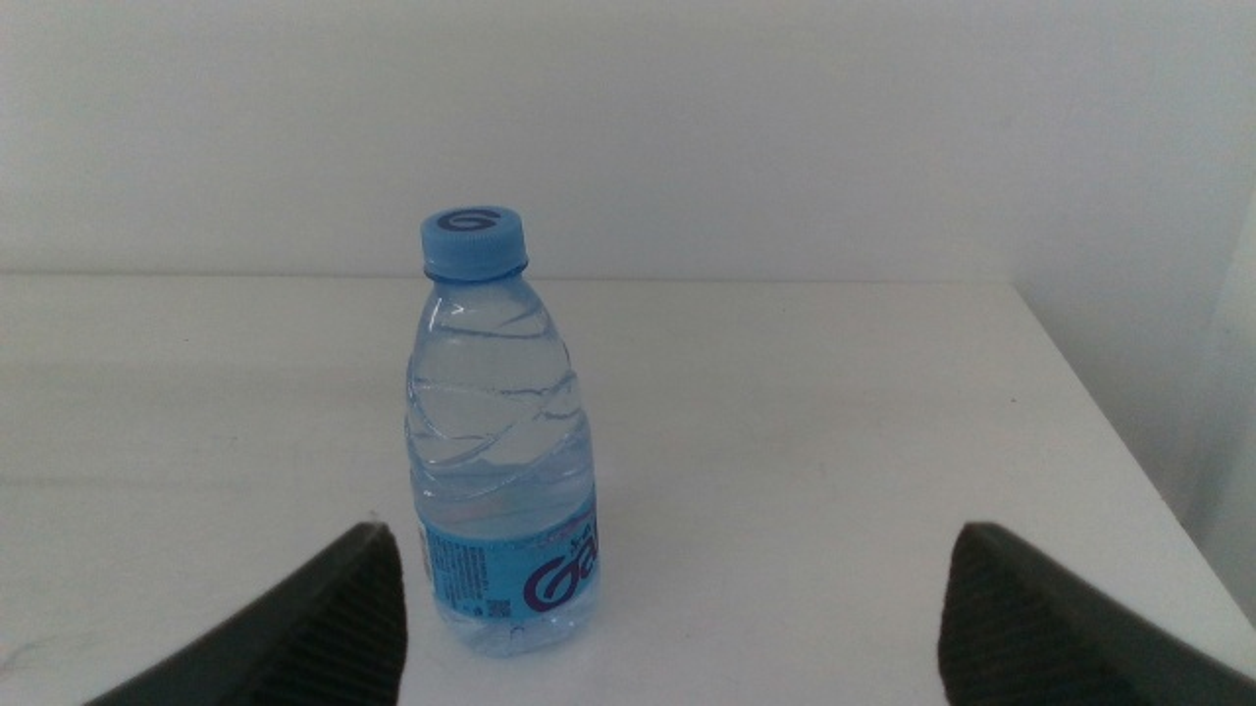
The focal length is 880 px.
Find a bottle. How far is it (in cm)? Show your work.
Pixel: (499, 444)
Edges: (408, 441), (586, 418)
Apparent size = sqrt((586 - 408)**2 + (441 - 418)**2) = 179 px
Physical size ~ 6.2 cm
Distance from the camera = focal length * physical size / apparent size = 880 * 6.2 / 179 = 30.5 cm
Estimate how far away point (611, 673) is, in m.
0.33
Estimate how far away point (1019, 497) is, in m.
0.42
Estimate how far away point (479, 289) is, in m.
0.27
